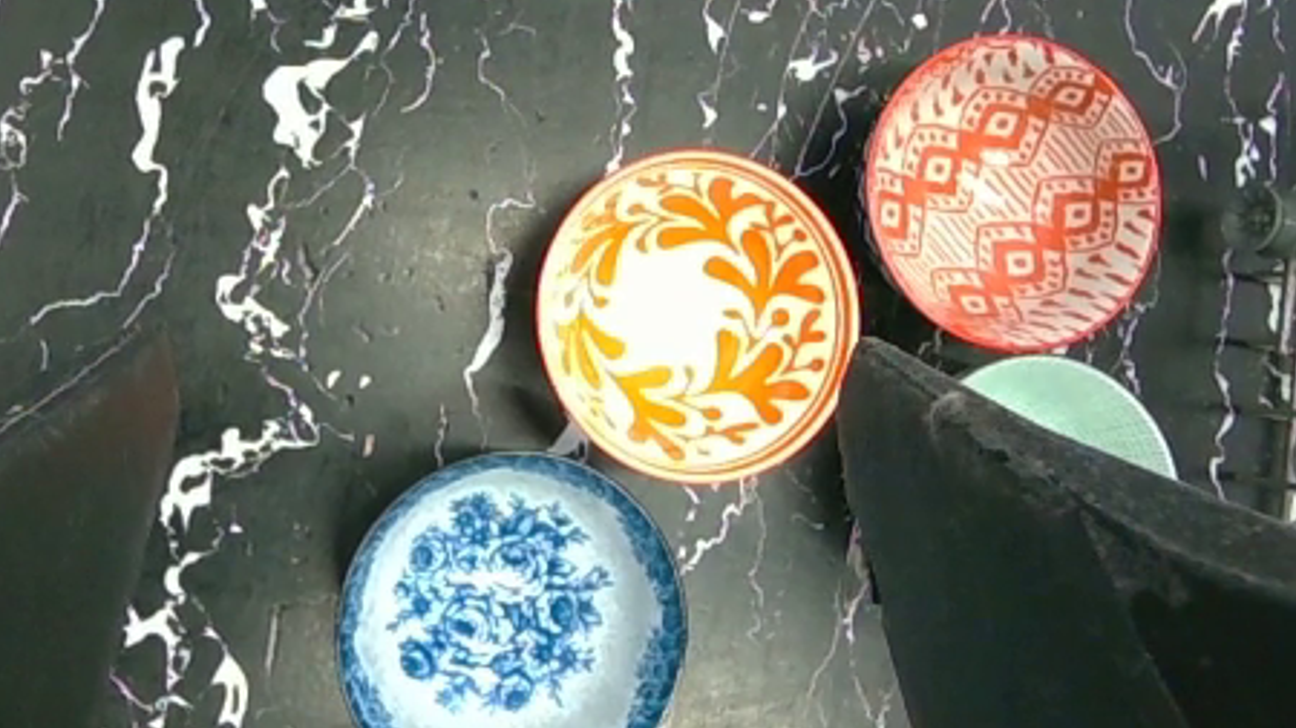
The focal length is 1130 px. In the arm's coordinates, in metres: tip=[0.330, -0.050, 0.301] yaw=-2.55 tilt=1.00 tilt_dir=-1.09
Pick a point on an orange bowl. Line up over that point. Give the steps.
Orange bowl: at (698, 317)
Spot straight below the gripper: (387, 348)
Error right in the picture ≈ 0.118 m
Error up in the picture ≈ 0.012 m
Picture right, in the arm's axes = (cos(yaw), sin(yaw)) = (cos(-2.55), sin(-2.55)) = (-0.830, -0.558)
Picture up, in the arm's axes = (-sin(yaw), cos(yaw)) = (0.558, -0.830)
Move = error right × picture right + error up × picture up = 0.118 × (-0.830, -0.558) + 0.012 × (0.558, -0.830) = (-0.091, -0.076) m
New position = tip + move = (0.330, -0.050) + (-0.091, -0.076) = (0.239, -0.126) m
Distance to move = √((-0.091)² + (-0.076)²) = 0.119 m
Lined up already (within 0.02 m)? 0.119 ≥ 0.02, so no
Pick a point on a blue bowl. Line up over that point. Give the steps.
Blue bowl: at (514, 634)
Spot straight below the gripper: (387, 348)
Error right in the picture ≈ 0.049 m
Error up in the picture ≈ -0.105 m
Picture right, in the arm's axes = (cos(yaw), sin(yaw)) = (cos(-2.55), sin(-2.55)) = (-0.830, -0.558)
Picture up, in the arm's axes = (-sin(yaw), cos(yaw)) = (0.558, -0.830)
Move = error right × picture right + error up × picture up = 0.049 × (-0.830, -0.558) + (-0.105) × (0.558, -0.830) = (-0.099, 0.060) m
New position = tip + move = (0.330, -0.050) + (-0.099, 0.060) = (0.231, 0.010) m
Distance to move = √((-0.099)² + 0.060²) = 0.116 m
Lined up already (within 0.02 m)? 0.116 ≥ 0.02, so no
